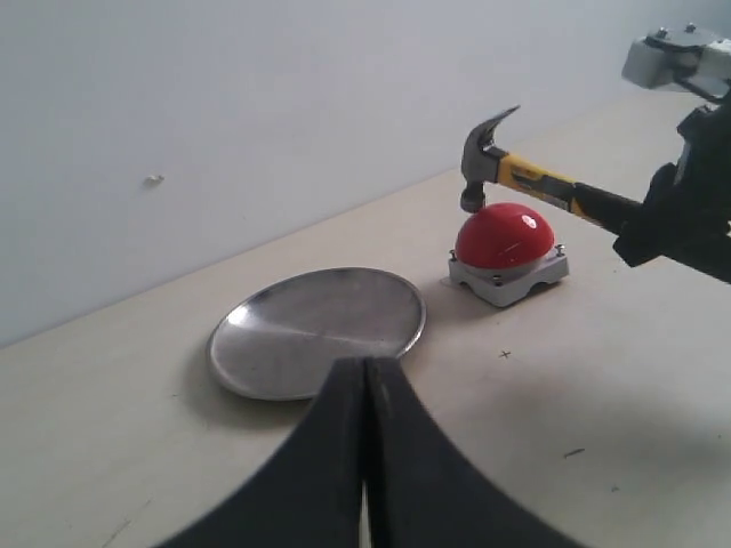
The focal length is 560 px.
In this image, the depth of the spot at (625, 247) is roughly 13.9 inches.
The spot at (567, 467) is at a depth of 13.6 inches.
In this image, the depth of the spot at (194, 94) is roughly 25.3 inches.
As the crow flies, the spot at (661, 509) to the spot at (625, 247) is 5.9 inches.
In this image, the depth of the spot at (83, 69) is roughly 22.8 inches.
